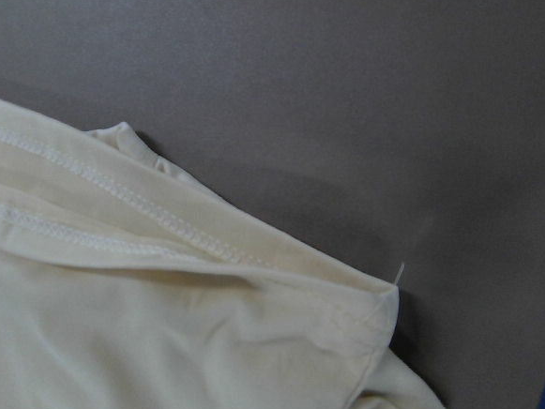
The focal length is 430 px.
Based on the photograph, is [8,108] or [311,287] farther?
[8,108]

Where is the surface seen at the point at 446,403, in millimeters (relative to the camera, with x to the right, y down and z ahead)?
(64, 74, 163)

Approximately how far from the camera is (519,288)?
0.15 metres

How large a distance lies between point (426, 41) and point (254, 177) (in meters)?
0.08

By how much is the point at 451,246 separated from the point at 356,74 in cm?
7.3

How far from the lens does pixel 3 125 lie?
0.647ft

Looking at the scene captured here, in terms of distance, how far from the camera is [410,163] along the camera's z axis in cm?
16.2

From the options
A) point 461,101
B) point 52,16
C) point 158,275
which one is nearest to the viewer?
point 461,101

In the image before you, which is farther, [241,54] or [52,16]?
[52,16]

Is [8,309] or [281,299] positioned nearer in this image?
[281,299]

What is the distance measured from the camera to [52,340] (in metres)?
0.19

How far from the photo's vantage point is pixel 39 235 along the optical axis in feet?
0.61

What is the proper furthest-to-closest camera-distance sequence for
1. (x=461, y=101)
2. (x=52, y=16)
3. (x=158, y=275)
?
(x=52, y=16) → (x=158, y=275) → (x=461, y=101)

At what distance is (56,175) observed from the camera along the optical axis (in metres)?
0.19

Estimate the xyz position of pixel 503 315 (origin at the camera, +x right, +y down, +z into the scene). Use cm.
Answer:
(8.2, 4.0, 15.6)

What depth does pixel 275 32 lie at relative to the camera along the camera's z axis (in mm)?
173

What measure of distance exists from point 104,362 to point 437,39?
0.608 ft

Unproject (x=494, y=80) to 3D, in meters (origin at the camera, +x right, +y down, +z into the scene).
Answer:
(0.079, -0.044, 0.154)

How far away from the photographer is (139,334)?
0.18m

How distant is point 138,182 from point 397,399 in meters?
0.13

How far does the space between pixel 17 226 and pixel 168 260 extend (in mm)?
74

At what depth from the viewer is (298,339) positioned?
6.49 inches
